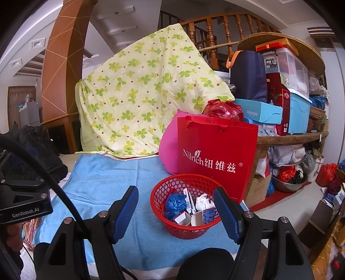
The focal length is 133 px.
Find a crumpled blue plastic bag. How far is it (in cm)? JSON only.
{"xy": [175, 203], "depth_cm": 37.8}
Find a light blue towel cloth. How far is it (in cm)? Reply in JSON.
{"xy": [103, 176], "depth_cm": 75.3}
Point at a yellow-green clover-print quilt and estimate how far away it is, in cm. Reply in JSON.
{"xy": [140, 94], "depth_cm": 115.1}
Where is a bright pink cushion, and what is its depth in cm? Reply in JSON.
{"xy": [169, 148], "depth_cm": 74.4}
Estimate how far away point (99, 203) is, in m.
0.52
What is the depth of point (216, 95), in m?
0.73
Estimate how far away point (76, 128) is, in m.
1.06
